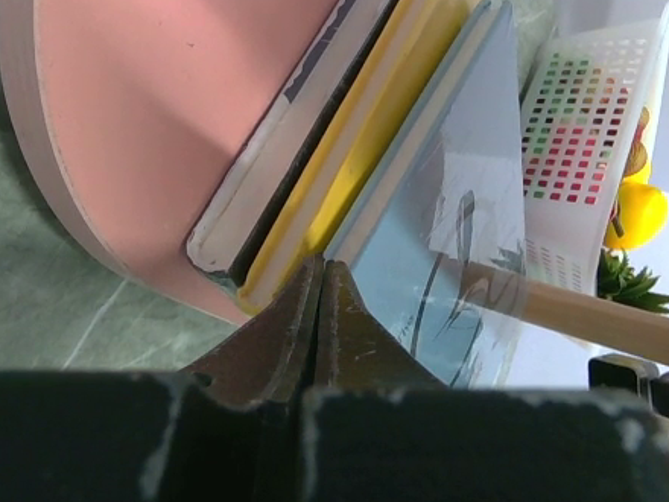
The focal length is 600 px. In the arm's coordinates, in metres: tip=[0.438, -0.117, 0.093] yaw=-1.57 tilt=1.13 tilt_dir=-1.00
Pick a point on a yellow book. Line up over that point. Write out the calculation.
Yellow book: at (437, 2)
Spot straight below the gripper: (218, 240)
Error right in the picture ≈ 0.084 m
Error up in the picture ≈ 0.060 m
Picture right, in the arm's axes = (cos(yaw), sin(yaw)) = (cos(-1.57), sin(-1.57)) = (0.001, -1.000)
Picture up, in the arm's axes = (-sin(yaw), cos(yaw)) = (1.000, 0.001)
Move = error right * picture right + error up * picture up = 0.084 * (0.001, -1.000) + 0.060 * (1.000, 0.001) = (0.060, -0.084) m
Target = tip + move = (0.438, -0.117) + (0.060, -0.084) = (0.498, -0.201) m
Distance to move = sqrt(0.060^2 + (-0.084)^2) = 0.103 m
Lined up before moving (within 0.02 m)? 0.103 >= 0.02, so no
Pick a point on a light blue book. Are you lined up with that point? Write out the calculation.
Light blue book: at (437, 210)
Spot straight below the gripper: (218, 240)
Error right in the picture ≈ 0.070 m
Error up in the picture ≈ -0.008 m (as if seen from straight overhead; perspective puts the point's pixel above the landing spot)
Picture right, in the arm's axes = (cos(yaw), sin(yaw)) = (cos(-1.57), sin(-1.57)) = (0.001, -1.000)
Picture up, in the arm's axes = (-sin(yaw), cos(yaw)) = (1.000, 0.001)
Move = error right * picture right + error up * picture up = 0.070 * (0.001, -1.000) + (-0.008) * (1.000, 0.001) = (-0.008, -0.070) m
Target = tip + move = (0.438, -0.117) + (-0.008, -0.070) = (0.430, -0.187) m
Distance to move = sqrt((-0.008)^2 + (-0.070)^2) = 0.070 m
Lined up (within 0.02 m)? 0.070 >= 0.02, so no
